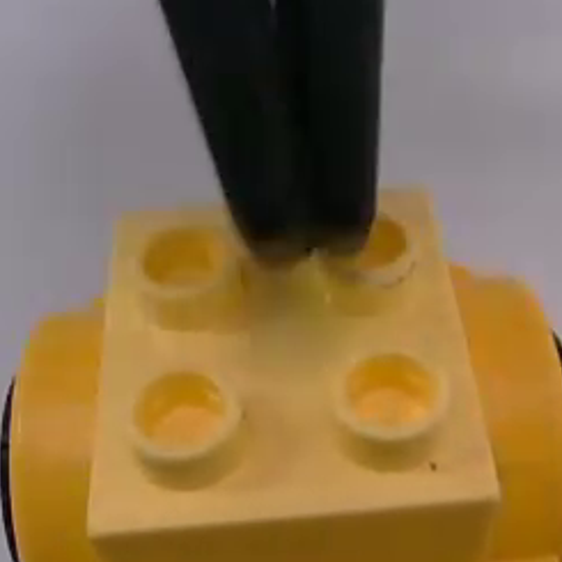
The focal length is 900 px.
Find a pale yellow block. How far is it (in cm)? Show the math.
Position in the image: (292, 457)
Opposite edges: (94, 426), (478, 392)
Span in pixels = sqrt((478 - 94)**2 + (426 - 392)**2) = 386 px
Physical span ~ 3.2 cm
Distance = focal length * physical span / span in pixels = 900 * 3.2 / 386 = 7.5 cm
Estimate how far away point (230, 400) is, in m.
0.071
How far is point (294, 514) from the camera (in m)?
0.069
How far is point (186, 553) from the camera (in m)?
0.072
